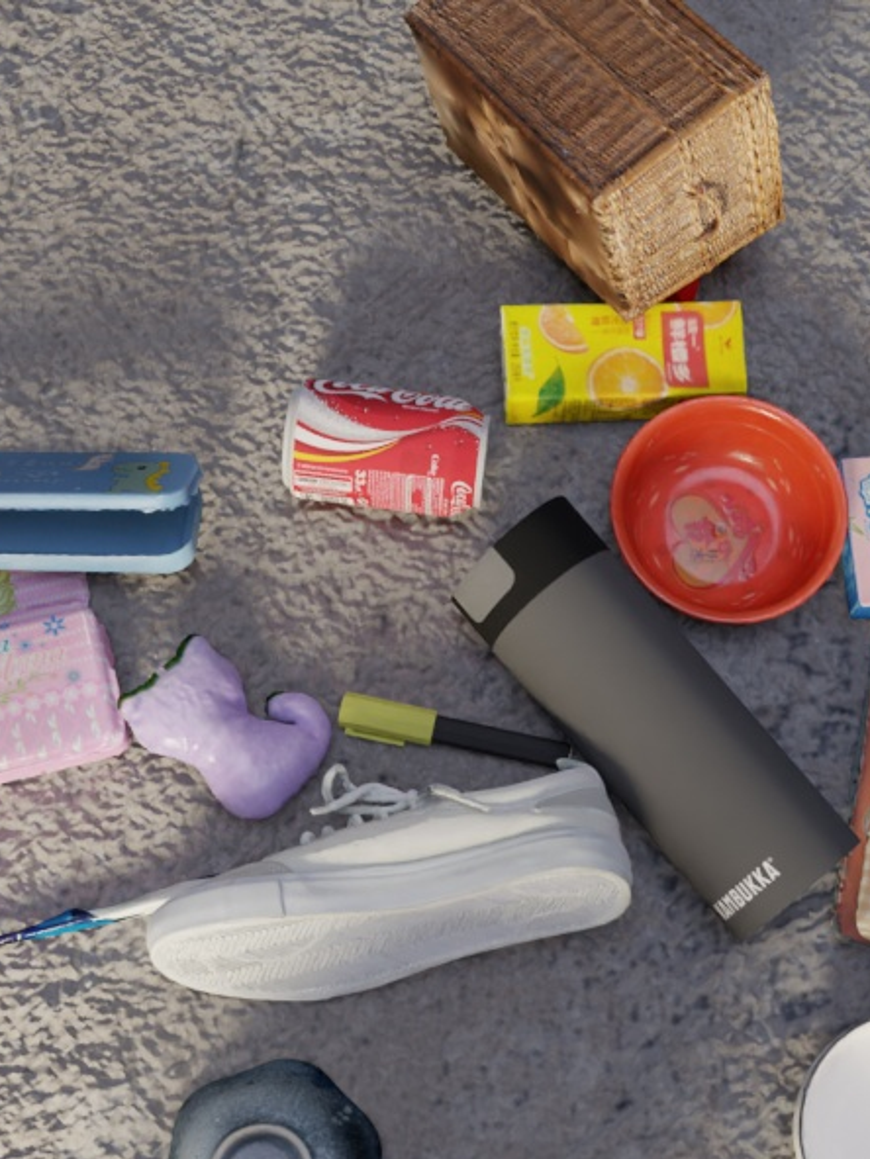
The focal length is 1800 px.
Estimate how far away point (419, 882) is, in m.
0.865
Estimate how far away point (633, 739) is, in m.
0.897
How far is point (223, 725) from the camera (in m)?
0.918
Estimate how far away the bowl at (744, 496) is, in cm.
98.7
